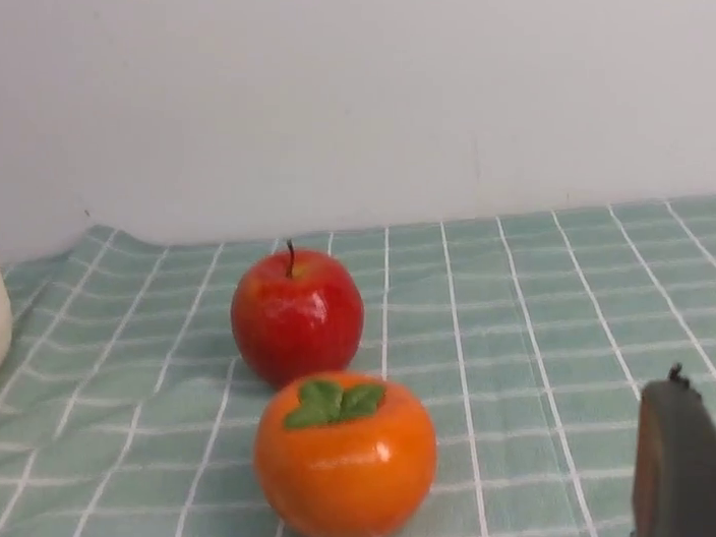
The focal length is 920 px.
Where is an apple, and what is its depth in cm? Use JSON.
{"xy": [296, 300], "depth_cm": 50.0}
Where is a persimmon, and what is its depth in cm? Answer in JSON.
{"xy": [346, 444], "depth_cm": 39.3}
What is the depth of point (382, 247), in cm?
71.3
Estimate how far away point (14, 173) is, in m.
0.709
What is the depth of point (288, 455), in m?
0.398
